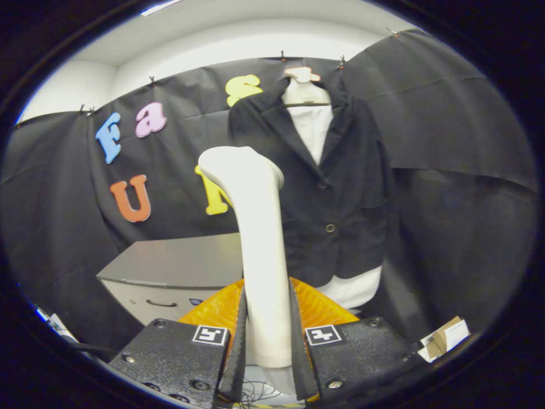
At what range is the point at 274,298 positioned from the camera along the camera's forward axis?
104mm

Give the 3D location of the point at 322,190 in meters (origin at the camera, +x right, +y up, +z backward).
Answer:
(0.120, 0.040, -0.427)

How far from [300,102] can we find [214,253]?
56.0 cm

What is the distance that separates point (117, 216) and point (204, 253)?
0.776 metres

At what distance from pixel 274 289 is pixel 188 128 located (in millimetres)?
943

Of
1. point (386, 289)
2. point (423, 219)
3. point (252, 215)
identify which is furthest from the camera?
point (386, 289)

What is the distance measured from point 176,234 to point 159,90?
969 millimetres

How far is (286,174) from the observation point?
415mm

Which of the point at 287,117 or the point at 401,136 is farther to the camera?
the point at 401,136

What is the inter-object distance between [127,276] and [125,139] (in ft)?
2.816

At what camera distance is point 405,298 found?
65.8cm

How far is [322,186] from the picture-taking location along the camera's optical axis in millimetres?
424

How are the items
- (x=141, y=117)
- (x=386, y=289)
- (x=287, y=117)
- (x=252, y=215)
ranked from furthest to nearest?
(x=386, y=289), (x=141, y=117), (x=287, y=117), (x=252, y=215)

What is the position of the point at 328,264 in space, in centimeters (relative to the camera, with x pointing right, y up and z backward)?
(15.1, -18.2, -44.8)

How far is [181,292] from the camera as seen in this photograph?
364 millimetres

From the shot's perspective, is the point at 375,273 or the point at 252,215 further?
the point at 375,273

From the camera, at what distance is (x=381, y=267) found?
46.1 cm

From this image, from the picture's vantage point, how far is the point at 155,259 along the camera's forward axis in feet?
1.600

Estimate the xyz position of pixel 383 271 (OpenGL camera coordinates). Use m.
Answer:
(0.669, -0.456, -0.880)

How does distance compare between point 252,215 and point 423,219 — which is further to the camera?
point 423,219

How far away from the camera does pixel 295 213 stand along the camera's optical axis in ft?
1.417

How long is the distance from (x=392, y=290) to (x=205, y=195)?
4.004ft

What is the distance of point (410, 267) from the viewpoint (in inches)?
26.56
